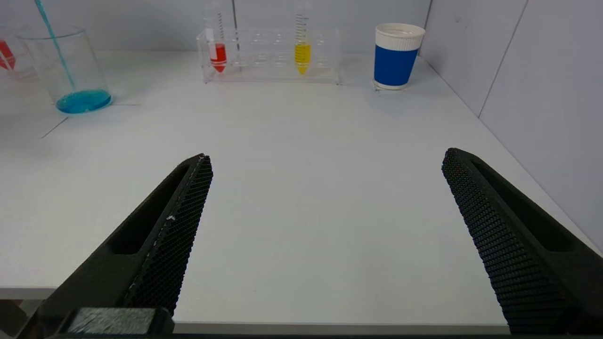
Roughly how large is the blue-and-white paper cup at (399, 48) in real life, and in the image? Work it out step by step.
Real span: about 11.0 cm
Edge pixels: (398, 89), (400, 23)
Span in the image = sqrt((400 - 398)^2 + (89 - 23)^2) = 66 px
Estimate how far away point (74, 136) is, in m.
0.399
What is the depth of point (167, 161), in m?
0.358
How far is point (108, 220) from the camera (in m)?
0.285
